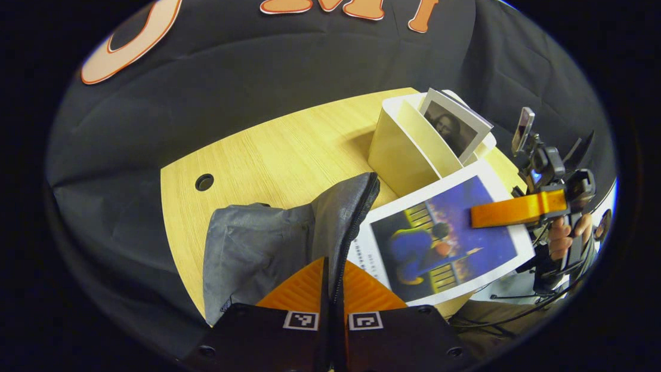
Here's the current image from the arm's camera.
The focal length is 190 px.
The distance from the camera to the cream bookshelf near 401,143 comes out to 14.0 inches.
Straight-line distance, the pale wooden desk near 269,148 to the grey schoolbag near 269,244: 11.9 inches.
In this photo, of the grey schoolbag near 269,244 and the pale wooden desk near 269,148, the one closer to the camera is the grey schoolbag.
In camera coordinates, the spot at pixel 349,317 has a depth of 2.6 inches.
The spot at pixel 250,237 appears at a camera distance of 12.5 inches.
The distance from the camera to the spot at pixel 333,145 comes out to 20.5 inches.
